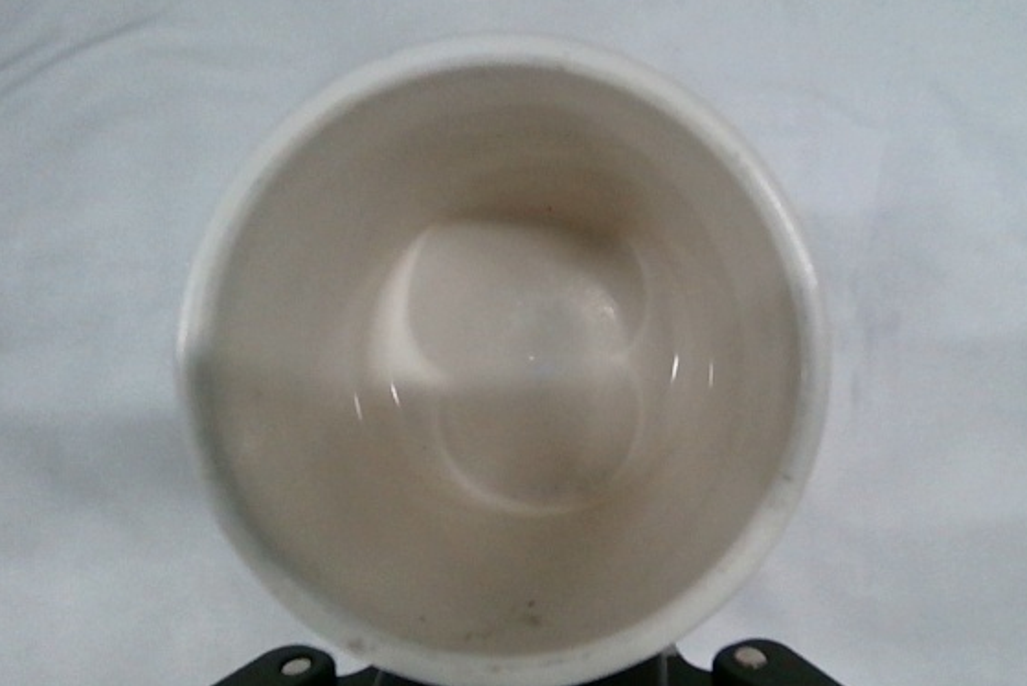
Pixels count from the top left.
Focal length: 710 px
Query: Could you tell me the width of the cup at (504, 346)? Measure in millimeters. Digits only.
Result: 98
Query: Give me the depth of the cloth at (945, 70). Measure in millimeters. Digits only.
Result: 221
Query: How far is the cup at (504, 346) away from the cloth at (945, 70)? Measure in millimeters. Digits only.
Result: 165
